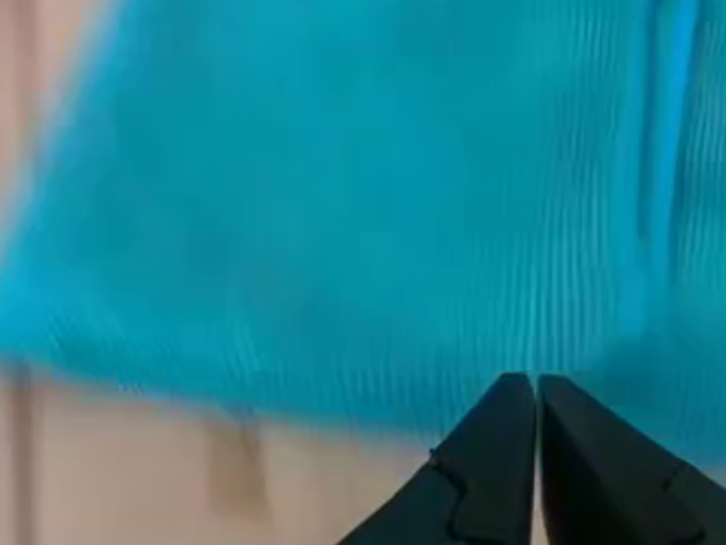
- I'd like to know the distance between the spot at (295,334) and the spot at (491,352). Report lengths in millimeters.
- Around 39 mm.
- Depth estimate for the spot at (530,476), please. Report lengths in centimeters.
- About 7.2 cm.
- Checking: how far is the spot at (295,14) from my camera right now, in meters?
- Its depth is about 0.172 m.
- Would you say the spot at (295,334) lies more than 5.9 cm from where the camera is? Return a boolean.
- true
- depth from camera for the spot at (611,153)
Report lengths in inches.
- Estimated at 5.9 in.
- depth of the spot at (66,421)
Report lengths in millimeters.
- It's about 144 mm away.
